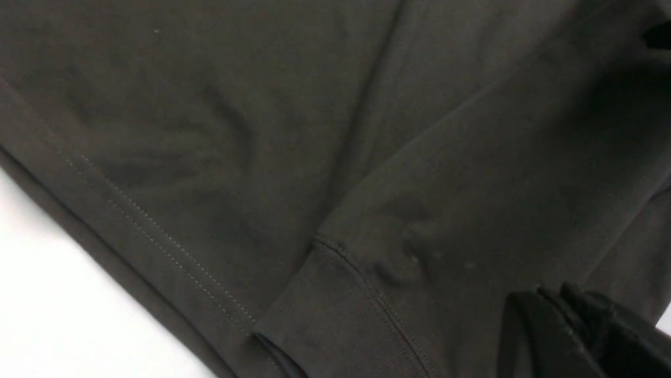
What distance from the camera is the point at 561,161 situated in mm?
318

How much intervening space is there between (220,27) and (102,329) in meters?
0.156

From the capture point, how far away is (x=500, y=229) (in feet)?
0.999

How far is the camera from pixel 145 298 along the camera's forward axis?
0.274 meters

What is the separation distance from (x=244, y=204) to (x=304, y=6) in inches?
4.25

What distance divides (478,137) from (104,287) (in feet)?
0.650

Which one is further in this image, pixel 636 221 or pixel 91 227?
pixel 636 221

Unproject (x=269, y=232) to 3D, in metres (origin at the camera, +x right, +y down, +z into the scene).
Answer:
(-0.032, 0.021, 0.288)

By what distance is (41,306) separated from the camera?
0.267m

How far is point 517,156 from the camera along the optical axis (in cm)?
31.3

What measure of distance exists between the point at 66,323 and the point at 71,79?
114mm

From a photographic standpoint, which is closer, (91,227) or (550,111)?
(91,227)

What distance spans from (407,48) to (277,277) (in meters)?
0.137

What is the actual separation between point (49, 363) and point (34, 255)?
0.049 m

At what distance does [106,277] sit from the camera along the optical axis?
273 mm

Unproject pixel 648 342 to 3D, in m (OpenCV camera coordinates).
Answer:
(0.051, 0.025, 0.097)

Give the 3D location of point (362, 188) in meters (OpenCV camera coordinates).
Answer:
(0.013, 0.000, 0.295)

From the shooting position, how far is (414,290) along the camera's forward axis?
0.293 meters

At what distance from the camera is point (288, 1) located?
0.308 m

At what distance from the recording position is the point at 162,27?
0.970 feet
